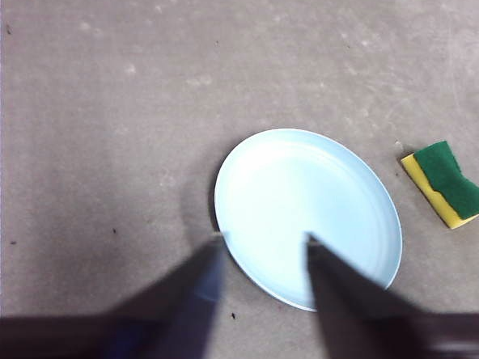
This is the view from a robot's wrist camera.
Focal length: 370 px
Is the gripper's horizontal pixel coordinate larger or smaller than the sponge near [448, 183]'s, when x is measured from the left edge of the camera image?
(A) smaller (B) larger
(A) smaller
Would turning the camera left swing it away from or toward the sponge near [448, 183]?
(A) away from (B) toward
(A) away from
